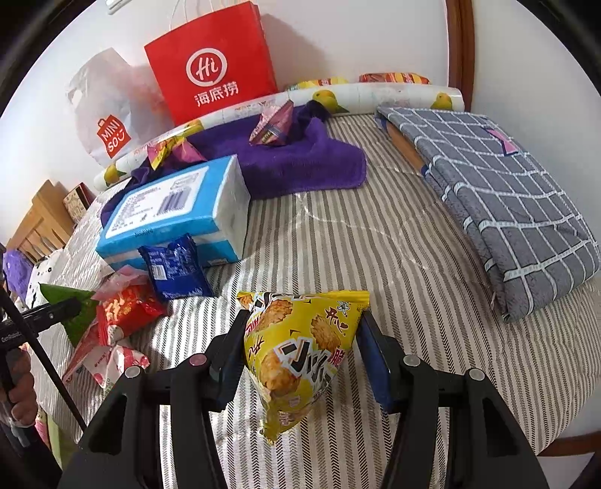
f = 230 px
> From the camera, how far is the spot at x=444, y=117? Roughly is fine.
About 27 cm.
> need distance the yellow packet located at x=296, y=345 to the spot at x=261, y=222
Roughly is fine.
About 16 cm.
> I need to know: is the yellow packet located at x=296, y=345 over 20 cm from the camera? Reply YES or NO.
NO.
